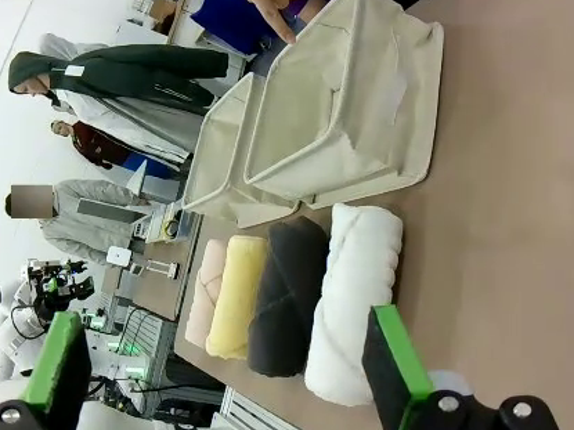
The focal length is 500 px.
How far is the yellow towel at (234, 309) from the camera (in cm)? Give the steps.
Actual size ≈ 20.7 cm
Opposite edges: (224, 356), (250, 236)
Size in pixels = sqrt((250 - 224)^2 + (356 - 236)^2) = 123 px
Depth = focal length * actual size / size in pixels = 500 * 20.7 / 123 = 84.1 cm
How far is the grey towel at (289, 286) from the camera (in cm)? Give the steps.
Actual size ≈ 21.7 cm
Opposite edges: (271, 376), (304, 218)
Size in pixels = sqrt((304 - 271)^2 + (376 - 218)^2) = 161 px
Depth = focal length * actual size / size in pixels = 500 * 21.7 / 161 = 67.4 cm
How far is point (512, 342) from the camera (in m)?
0.364
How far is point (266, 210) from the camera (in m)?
0.887
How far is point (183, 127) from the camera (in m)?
2.181
